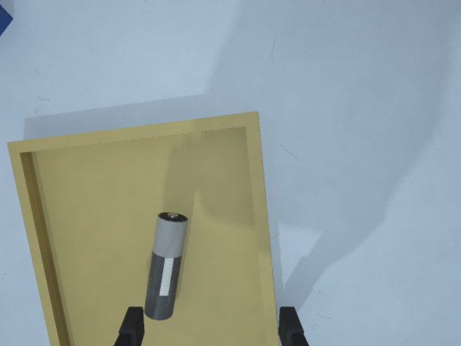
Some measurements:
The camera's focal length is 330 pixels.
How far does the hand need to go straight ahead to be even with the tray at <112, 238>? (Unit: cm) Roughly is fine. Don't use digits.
two centimetres
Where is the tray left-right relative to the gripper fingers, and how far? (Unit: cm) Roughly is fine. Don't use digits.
left five centimetres
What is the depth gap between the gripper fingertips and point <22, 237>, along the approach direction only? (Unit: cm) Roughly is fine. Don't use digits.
three centimetres
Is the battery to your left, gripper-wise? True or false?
true
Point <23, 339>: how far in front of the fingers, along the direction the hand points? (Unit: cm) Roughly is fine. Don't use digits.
three centimetres
